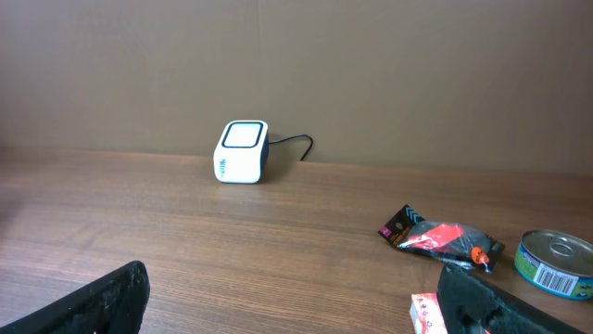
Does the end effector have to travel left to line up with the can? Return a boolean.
false
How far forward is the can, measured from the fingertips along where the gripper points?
Approximately 18.6 centimetres.
